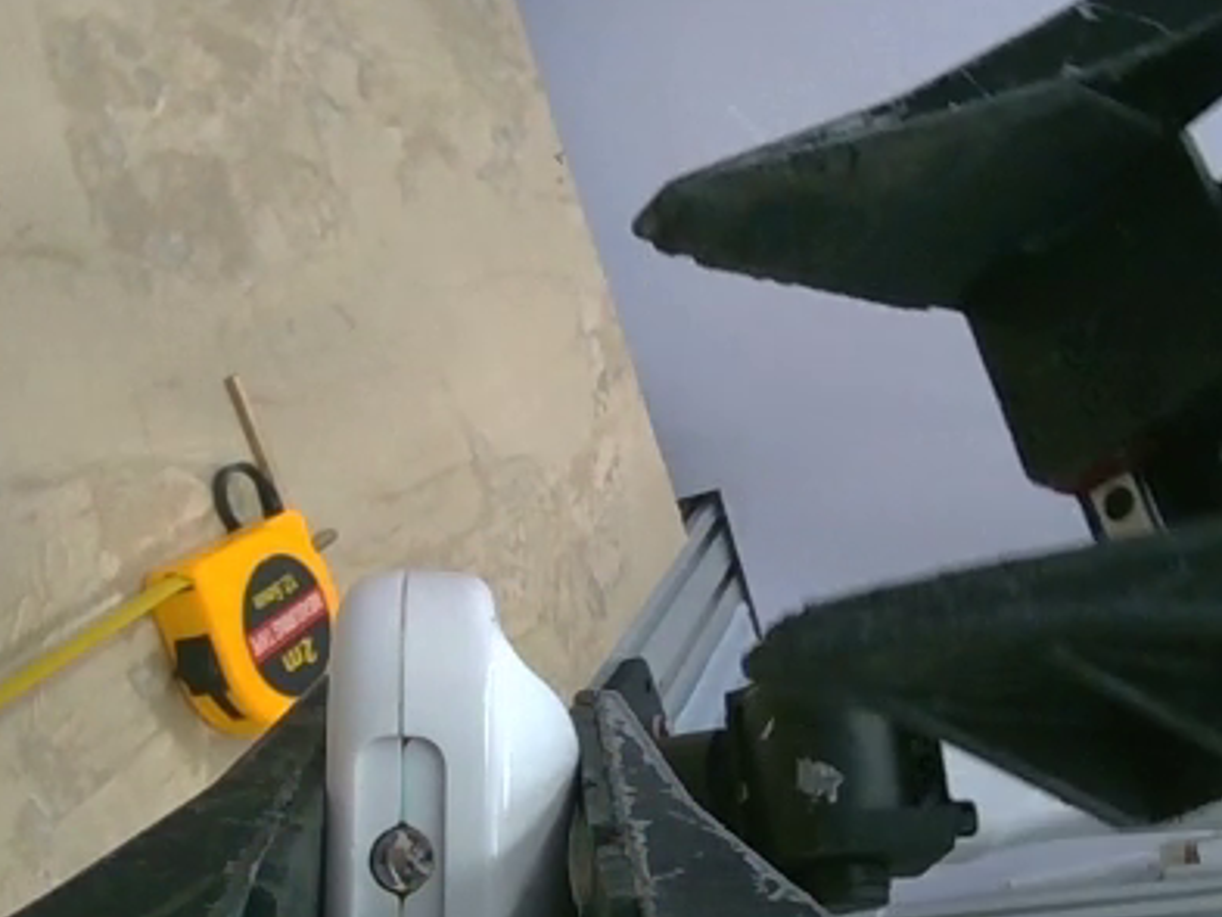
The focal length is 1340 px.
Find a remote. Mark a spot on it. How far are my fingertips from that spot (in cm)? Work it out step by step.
Where the fingertips would meet: at (473, 710), depth ≈ 14.8 cm
Remote: at (433, 806), depth ≈ 10.2 cm
Forward = object depth - fingertip depth = 10.2 - 14.8 = -4.6 cm
Right of the fingertips ≈ -0.1 cm
Down from the fingertips ≈ 0.0 cm
Straight-line distance = √(forward² + right² + down²) = √((-4.6)² + (-0.1)² + 0.0²) = 4.6 cm
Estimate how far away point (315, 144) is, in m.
0.484
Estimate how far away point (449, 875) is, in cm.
9.8
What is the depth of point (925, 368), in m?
0.749
